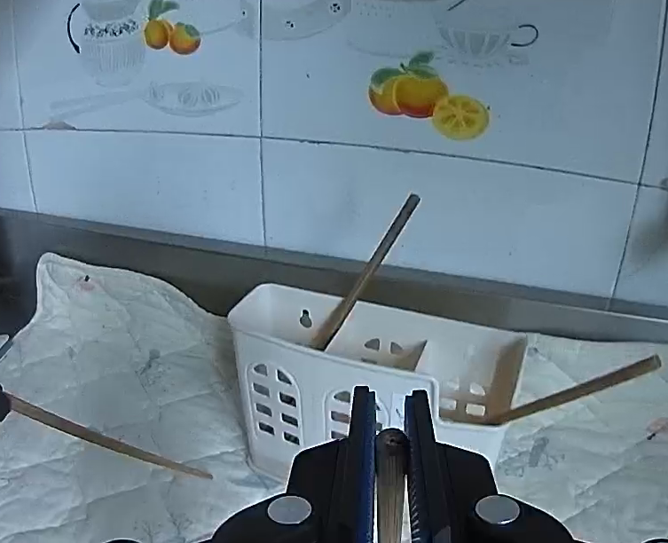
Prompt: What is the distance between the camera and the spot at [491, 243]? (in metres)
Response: Somewhere near 0.463 metres.

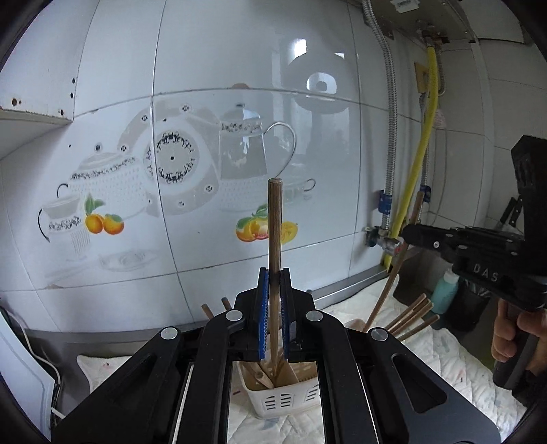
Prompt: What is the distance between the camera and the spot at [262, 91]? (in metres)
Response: Somewhere near 0.252 metres.

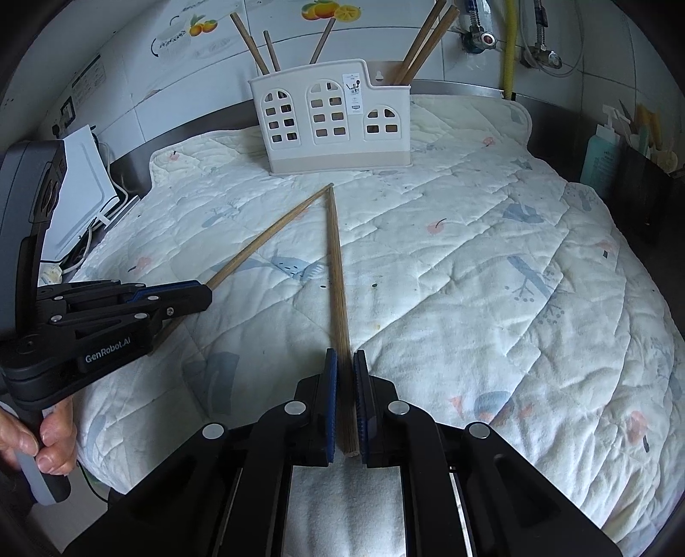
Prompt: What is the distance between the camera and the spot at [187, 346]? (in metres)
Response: Somewhere near 0.147 metres.

